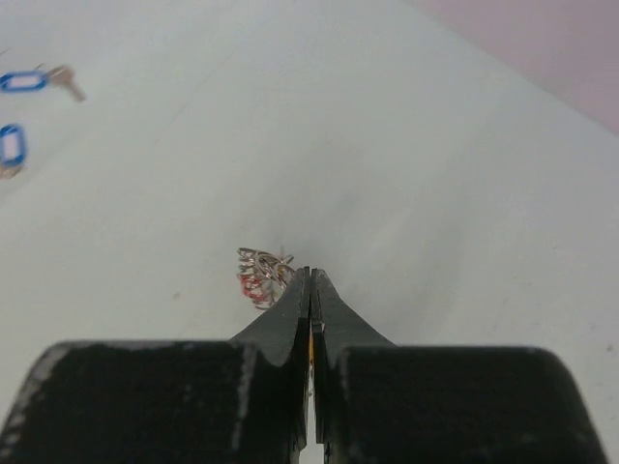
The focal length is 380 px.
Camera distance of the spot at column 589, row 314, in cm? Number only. 36.7
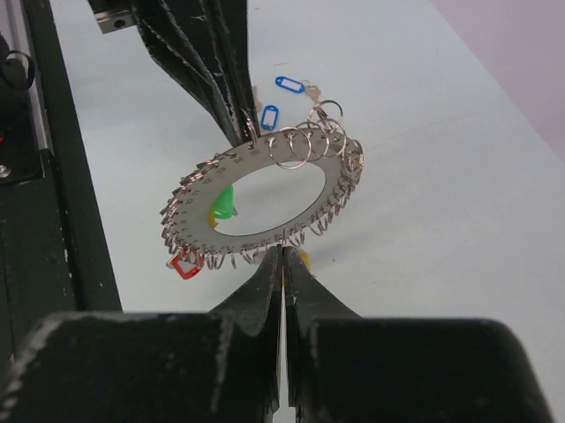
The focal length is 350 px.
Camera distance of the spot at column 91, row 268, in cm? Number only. 39.5
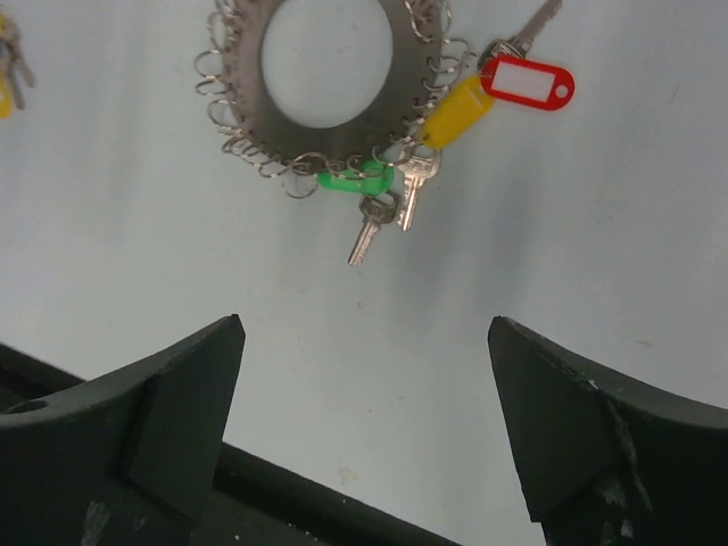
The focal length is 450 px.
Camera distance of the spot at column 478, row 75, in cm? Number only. 24.3
